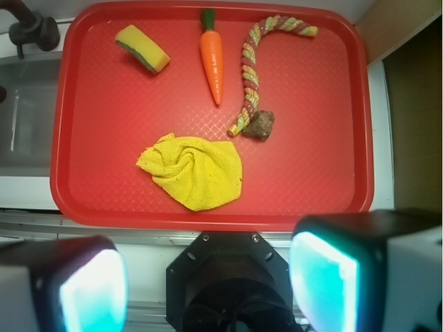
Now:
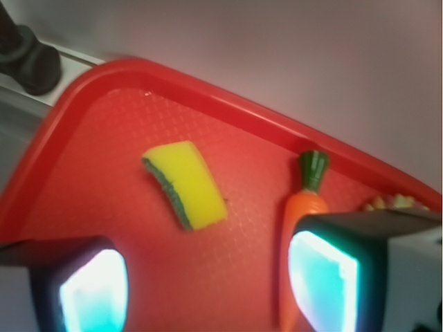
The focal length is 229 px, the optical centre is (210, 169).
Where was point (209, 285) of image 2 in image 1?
[176, 99]
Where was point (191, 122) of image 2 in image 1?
[138, 26]
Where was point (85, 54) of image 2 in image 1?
[68, 17]
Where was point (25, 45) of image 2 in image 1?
[39, 20]
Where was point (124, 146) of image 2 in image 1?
[107, 52]
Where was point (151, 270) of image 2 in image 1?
[144, 102]
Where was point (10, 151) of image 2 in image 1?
[50, 81]
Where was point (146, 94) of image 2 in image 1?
[108, 22]
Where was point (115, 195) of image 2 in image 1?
[113, 76]
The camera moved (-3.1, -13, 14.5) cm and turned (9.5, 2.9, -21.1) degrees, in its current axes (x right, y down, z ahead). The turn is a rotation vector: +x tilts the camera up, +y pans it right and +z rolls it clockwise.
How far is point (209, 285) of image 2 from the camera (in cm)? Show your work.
Same point in image 1: (176, 99)
Lens distortion: small
Without the rotation = (176, 99) rotated by (-9.5, -2.9, 21.1) degrees = (186, 129)
Disparity in y = 129 - 285 = -156 px
Pixels from centre = 129 - 169 = -40 px
Depth = (focal length · move down - pixels from centre · move ahead) / disparity = (229 · (-13) - (-40) · 14.5) / (-156) = (-2977 - (-580)) / (-156) = -2397 / (-156) = 15.4 cm
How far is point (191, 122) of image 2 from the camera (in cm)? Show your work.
Same point in image 1: (138, 26)
Lens distortion: too large to triangulate
Depth by eye ≈ 17.6 cm
